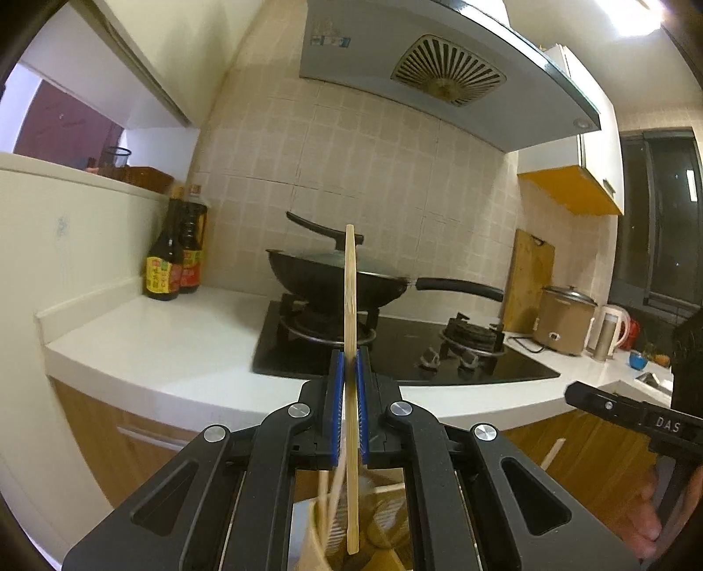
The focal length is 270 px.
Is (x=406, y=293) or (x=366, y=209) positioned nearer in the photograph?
(x=366, y=209)

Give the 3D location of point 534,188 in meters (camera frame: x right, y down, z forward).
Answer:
(0.877, -0.494, 1.007)

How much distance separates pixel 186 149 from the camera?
664mm

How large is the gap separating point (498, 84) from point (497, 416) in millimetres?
865

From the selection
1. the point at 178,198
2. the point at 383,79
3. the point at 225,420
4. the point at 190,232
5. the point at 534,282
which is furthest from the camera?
the point at 534,282

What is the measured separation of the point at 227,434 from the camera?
0.212 ft

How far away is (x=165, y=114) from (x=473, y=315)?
1332 mm

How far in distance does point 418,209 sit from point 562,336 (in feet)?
2.431

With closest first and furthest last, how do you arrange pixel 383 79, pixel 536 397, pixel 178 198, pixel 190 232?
pixel 536 397, pixel 178 198, pixel 190 232, pixel 383 79

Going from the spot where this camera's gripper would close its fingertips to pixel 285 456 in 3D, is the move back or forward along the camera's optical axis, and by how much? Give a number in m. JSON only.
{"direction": "back", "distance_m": 0.072}

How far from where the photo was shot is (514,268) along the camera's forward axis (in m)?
1.020

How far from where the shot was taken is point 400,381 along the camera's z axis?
16.34 inches

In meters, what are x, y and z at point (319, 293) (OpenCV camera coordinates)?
(-0.061, 0.005, 0.509)

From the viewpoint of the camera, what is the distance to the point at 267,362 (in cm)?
38.6

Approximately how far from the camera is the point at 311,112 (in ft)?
2.485

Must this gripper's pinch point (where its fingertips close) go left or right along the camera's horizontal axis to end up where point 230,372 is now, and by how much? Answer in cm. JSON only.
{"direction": "left", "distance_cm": 16.8}

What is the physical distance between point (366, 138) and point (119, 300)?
867 mm

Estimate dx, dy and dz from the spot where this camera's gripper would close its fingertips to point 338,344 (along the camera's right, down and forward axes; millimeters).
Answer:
(-25, 68, 389)

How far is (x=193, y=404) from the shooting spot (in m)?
0.253

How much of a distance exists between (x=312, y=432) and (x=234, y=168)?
87.8 centimetres

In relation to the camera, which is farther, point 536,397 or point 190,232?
point 190,232

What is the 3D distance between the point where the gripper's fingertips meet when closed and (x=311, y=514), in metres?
0.115

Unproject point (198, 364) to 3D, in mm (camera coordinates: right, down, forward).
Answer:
(-218, 104, 331)

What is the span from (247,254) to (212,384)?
58.3cm

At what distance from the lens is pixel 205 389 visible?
0.282 meters

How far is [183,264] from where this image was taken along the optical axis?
1.964 ft
